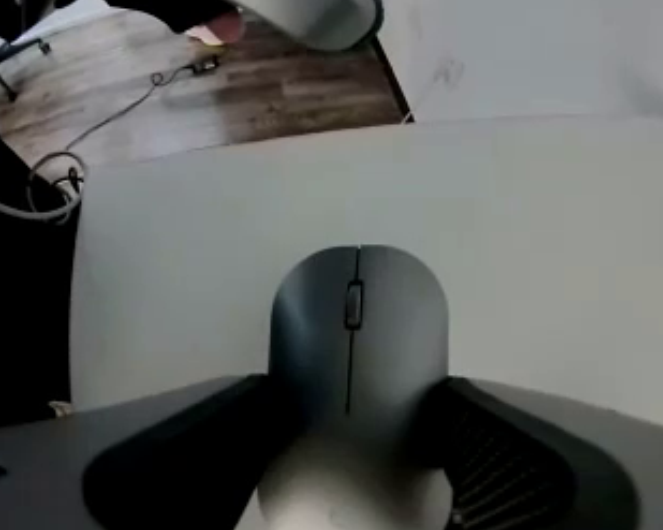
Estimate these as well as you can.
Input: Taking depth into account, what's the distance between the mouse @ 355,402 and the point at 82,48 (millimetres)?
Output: 2172 mm.
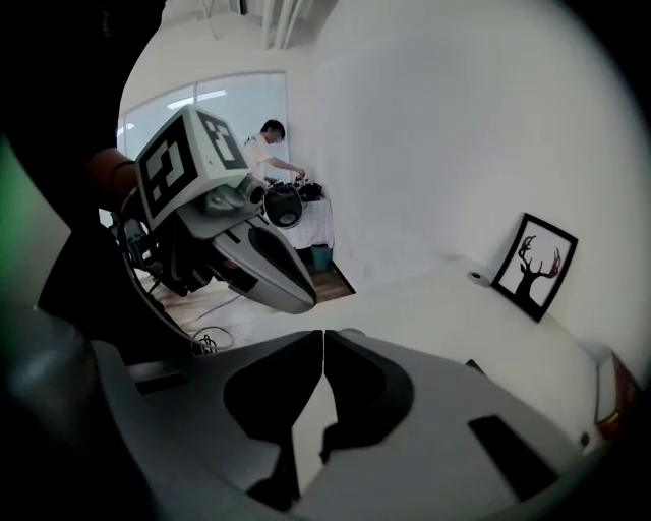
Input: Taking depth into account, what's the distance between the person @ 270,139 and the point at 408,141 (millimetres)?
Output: 1646 mm.
